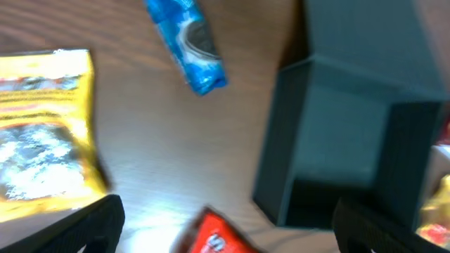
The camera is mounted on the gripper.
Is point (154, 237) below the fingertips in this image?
Yes.
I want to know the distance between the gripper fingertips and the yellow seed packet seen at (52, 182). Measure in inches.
Close to 8.6 in.
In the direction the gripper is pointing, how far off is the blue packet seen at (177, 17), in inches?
7.6 in or so.
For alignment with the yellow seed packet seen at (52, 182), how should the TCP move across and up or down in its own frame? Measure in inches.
It's 6.9 in left and 3.1 in down.
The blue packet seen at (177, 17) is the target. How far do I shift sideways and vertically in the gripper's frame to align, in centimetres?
Move 5.1 cm left and 7.1 cm up.
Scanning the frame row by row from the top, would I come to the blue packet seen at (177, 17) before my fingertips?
Yes.
